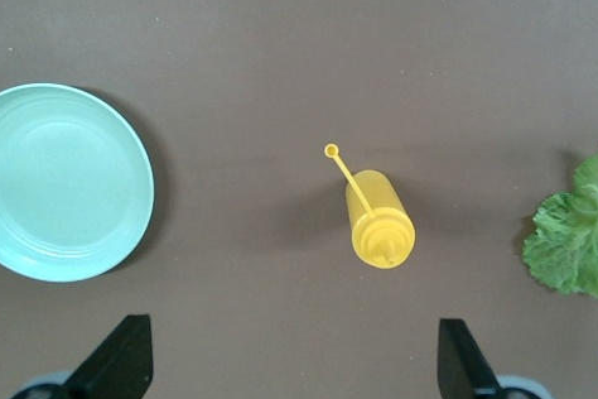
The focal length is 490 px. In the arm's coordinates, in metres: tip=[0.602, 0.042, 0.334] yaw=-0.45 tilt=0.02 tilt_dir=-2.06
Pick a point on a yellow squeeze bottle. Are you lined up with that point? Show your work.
Yellow squeeze bottle: at (384, 236)
Going straight down, the gripper lands at: (318, 165)
Error right in the image ≈ 0.049 m
Error up in the image ≈ -0.028 m
Image right, in the arm's axes = (cos(yaw), sin(yaw)) = (cos(-0.45), sin(-0.45)) = (0.900, -0.435)
Image up, in the arm's axes = (-sin(yaw), cos(yaw)) = (0.435, 0.900)
Move = error right × image right + error up × image up = 0.049 × (0.900, -0.435) + (-0.028) × (0.435, 0.900) = (0.032, -0.047) m
Goal = tip + move = (0.602, 0.042) + (0.032, -0.047) = (0.634, -0.005) m
Length of the move = √(0.032² + (-0.047)²) = 0.057 m
Lined up (within 0.02 m)? 0.057 ≥ 0.02, so no
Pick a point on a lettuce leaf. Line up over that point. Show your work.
Lettuce leaf: at (586, 225)
Going straight down, the gripper lands at: (318, 165)
Error right in the image ≈ 0.269 m
Error up in the image ≈ -0.063 m
Image right, in the arm's axes = (cos(yaw), sin(yaw)) = (cos(-0.45), sin(-0.45)) = (0.900, -0.435)
Image up, in the arm's axes = (-sin(yaw), cos(yaw)) = (0.435, 0.900)
Move = error right × image right + error up × image up = 0.269 × (0.900, -0.435) + (-0.063) × (0.435, 0.900) = (0.215, -0.174) m
Goal = tip + move = (0.602, 0.042) + (0.215, -0.174) = (0.817, -0.132) m
Length of the move = √(0.215² + (-0.174)²) = 0.277 m
Already lined up (within 0.02 m)? 0.277 ≥ 0.02, so no
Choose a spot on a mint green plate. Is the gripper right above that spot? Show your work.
Mint green plate: at (49, 173)
Going straight down, the gripper lands at: (318, 165)
Error right in the image ≈ -0.273 m
Error up in the image ≈ -0.003 m
Image right, in the arm's axes = (cos(yaw), sin(yaw)) = (cos(-0.45), sin(-0.45)) = (0.900, -0.435)
Image up, in the arm's axes = (-sin(yaw), cos(yaw)) = (0.435, 0.900)
Move = error right × image right + error up × image up = -0.273 × (0.900, -0.435) + (-0.003) × (0.435, 0.900) = (-0.247, 0.116) m
Goal = tip + move = (0.602, 0.042) + (-0.247, 0.116) = (0.355, 0.158) m
Length of the move = √((-0.247)² + 0.116²) = 0.273 m
Lined up (within 0.02 m)? 0.273 ≥ 0.02, so no
